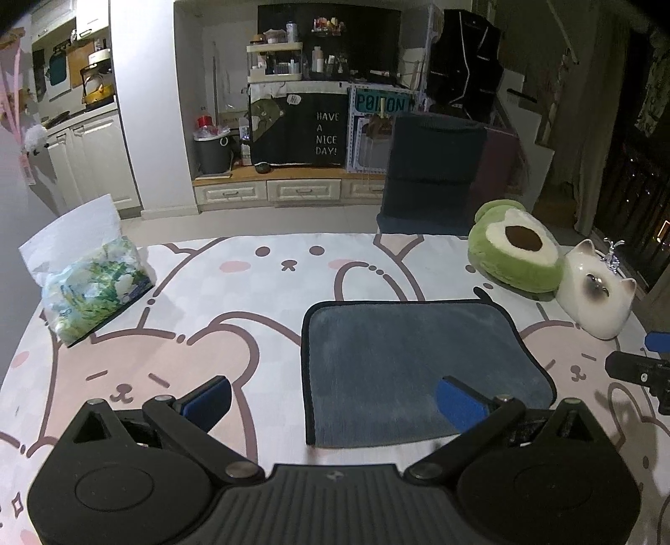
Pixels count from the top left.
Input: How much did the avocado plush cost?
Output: Can't tell from the photo.
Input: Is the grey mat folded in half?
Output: No, it's spread out flat.
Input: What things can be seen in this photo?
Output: A table with a cartoon-print cover, a dark-edged grey mat, a pack of tissues, an avocado plush, a white cat-shaped object, a dark chair, drawers, a bin and white cabinets are in view.
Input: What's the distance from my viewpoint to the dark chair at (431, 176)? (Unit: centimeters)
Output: about 106.8 centimetres
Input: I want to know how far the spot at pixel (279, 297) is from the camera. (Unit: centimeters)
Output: about 42.4 centimetres
